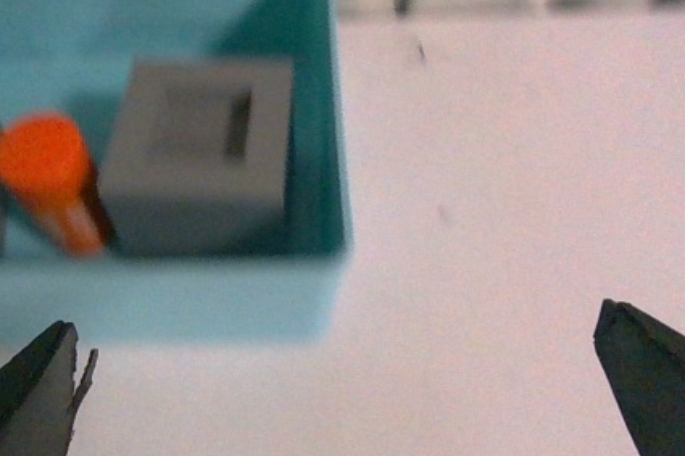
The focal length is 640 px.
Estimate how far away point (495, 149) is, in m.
0.40
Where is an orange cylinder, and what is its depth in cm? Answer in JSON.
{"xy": [41, 155], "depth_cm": 31.6}
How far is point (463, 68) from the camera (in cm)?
44.0
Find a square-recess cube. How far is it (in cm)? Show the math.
Position in the image: (195, 163)
Edges: (105, 157), (286, 157)
Span in pixels = 286 - 105 = 181 px
Actual span: about 8.8 cm
Distance from the camera = focal length * actual span / span in pixels = 640 * 8.8 / 181 = 31.1 cm
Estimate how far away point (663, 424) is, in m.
0.09
